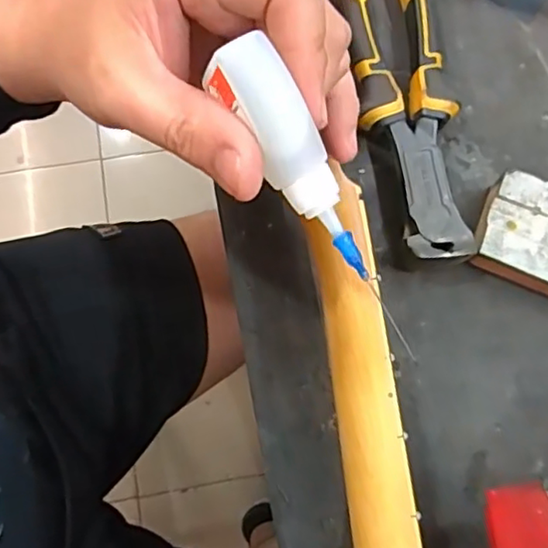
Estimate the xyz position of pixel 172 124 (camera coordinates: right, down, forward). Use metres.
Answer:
(-0.035, -0.051, 0.207)

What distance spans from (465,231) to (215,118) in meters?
0.174

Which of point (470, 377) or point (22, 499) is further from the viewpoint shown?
point (22, 499)

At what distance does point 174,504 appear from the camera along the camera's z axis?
1039 millimetres

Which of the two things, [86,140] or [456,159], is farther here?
[86,140]

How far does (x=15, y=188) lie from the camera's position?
1.163m

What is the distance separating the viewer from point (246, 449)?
1061mm

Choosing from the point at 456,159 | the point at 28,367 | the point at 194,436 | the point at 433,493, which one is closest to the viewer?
the point at 433,493

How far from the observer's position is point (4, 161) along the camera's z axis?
113.9 centimetres

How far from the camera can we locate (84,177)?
46.12 inches

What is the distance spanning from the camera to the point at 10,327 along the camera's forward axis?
46.2 centimetres

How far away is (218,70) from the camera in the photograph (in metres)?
0.198

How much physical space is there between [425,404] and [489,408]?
3.4cm

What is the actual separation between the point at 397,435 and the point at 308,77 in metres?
0.149

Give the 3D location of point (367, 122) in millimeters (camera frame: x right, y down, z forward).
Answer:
(52, -85, 336)

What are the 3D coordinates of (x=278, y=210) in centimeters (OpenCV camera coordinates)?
(0.2, -3.6, 34.0)

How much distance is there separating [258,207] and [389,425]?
14.0 centimetres

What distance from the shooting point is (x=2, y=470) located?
1.302 ft

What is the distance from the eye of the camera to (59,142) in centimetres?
113.8

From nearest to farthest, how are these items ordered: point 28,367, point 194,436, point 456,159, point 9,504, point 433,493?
1. point 433,493
2. point 456,159
3. point 9,504
4. point 28,367
5. point 194,436

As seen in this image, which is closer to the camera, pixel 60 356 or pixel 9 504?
pixel 9 504

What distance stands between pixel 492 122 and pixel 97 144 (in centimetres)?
92.6

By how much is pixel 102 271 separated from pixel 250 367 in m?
0.234
